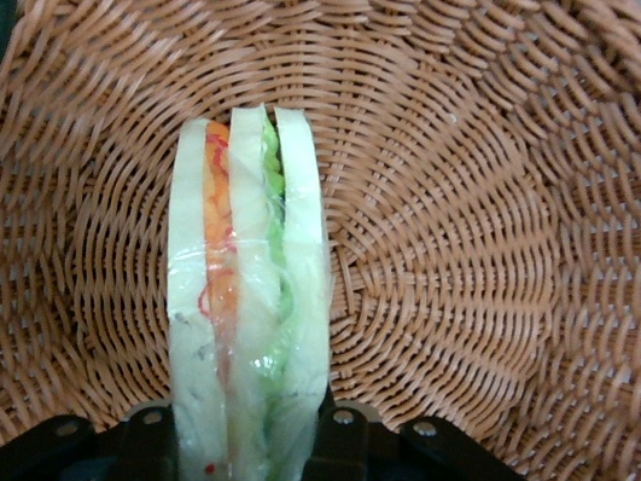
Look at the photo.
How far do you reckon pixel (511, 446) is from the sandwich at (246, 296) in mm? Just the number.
155
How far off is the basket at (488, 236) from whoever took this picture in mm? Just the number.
202
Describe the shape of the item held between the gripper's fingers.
long, upright block
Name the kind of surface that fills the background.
woven brown wicker
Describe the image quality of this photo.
slightly soft and grainy
